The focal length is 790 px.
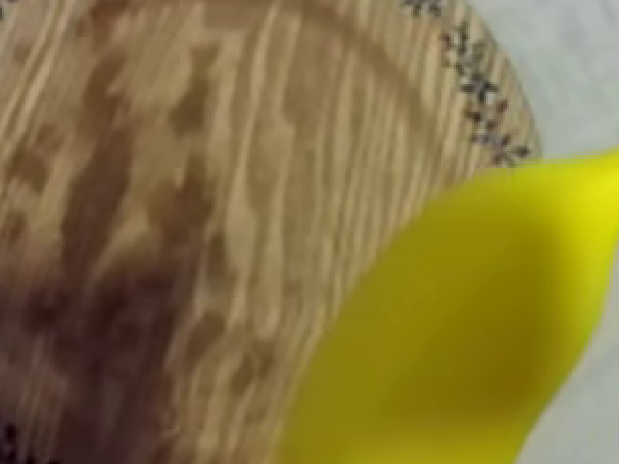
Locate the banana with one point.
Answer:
(454, 397)

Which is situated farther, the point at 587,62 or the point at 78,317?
the point at 587,62

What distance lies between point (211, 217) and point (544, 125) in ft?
0.57

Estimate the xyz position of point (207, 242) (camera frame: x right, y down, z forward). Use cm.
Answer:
(-4.7, 0.4, 36.1)

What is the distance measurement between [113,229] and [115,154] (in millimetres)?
35

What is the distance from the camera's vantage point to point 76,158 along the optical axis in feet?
1.16

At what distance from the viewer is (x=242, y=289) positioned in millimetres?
362

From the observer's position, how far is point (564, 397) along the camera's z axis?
0.39m

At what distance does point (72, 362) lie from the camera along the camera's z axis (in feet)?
1.14

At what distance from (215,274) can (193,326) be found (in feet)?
0.08

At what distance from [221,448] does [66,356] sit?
8.3cm

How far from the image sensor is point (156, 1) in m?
0.36

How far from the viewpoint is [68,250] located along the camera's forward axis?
1.147 ft

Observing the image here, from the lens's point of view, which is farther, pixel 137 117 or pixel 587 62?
pixel 587 62

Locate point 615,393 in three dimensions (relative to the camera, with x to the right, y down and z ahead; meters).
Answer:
(0.163, 0.084, 0.392)

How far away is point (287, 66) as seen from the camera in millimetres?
371

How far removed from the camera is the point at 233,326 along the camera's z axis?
36.0cm

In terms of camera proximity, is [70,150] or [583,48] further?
[583,48]
